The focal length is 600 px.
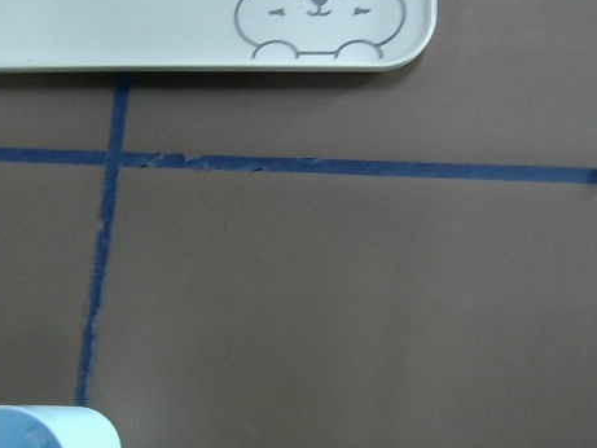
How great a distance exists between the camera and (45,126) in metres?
0.41

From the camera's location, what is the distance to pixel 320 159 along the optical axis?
38.4 centimetres

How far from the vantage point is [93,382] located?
37.6 cm

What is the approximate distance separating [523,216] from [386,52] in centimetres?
13.7

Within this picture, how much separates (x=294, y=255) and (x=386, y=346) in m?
0.08

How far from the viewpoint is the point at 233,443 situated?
360mm

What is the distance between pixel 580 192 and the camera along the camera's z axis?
1.186 ft

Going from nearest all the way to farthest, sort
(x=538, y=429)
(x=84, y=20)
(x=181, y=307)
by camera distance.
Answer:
(x=538, y=429)
(x=181, y=307)
(x=84, y=20)

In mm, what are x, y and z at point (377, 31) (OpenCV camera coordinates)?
(52, -126, 393)

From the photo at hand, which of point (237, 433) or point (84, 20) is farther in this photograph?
point (84, 20)

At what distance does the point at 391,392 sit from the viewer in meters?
0.35

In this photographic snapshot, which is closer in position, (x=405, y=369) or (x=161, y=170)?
(x=405, y=369)

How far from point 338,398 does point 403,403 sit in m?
0.04

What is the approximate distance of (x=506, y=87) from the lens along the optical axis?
37.8cm

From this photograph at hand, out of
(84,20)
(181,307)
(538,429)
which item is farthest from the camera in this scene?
(84,20)

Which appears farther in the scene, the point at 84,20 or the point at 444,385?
the point at 84,20

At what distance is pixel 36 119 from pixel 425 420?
1.046 feet

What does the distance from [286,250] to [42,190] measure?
0.553 ft

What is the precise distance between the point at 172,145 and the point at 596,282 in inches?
10.95

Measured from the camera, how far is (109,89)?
409 millimetres

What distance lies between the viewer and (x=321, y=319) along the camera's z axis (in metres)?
0.37

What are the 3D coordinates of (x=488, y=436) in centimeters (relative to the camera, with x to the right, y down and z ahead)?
(11.1, 12.4, 34.4)

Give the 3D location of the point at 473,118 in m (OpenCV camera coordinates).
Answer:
(0.111, -0.067, 0.377)
